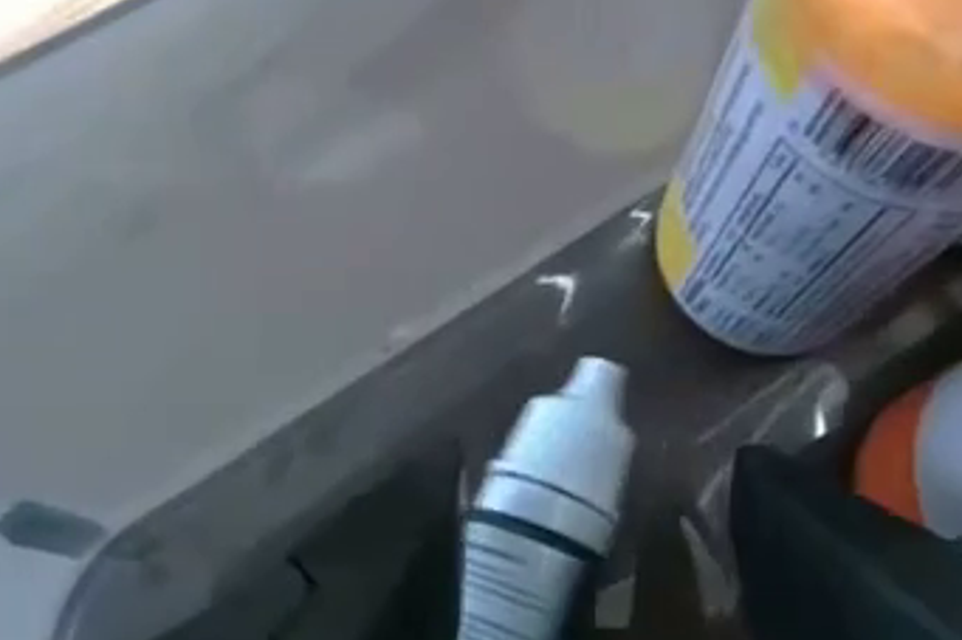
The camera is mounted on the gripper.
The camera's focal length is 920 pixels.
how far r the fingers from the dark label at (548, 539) about 0.015 m
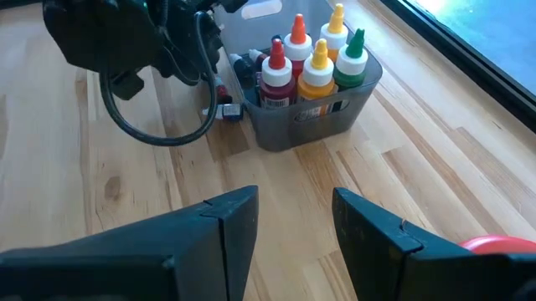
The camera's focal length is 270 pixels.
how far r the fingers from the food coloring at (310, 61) about 0.159 m
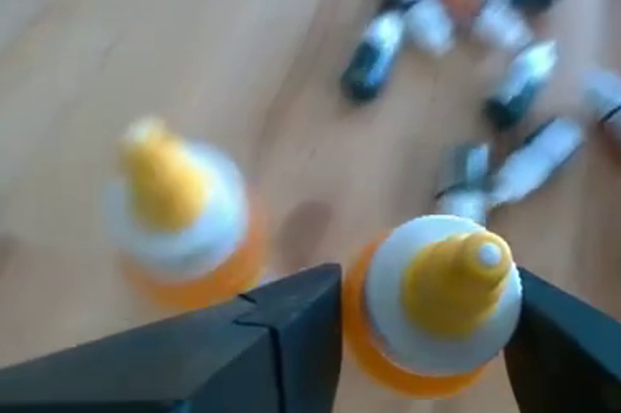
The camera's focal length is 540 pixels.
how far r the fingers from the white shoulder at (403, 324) about 0.022 m
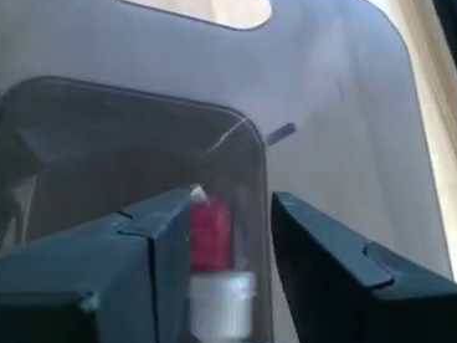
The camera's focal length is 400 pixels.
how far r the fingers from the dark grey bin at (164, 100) about 0.087 m
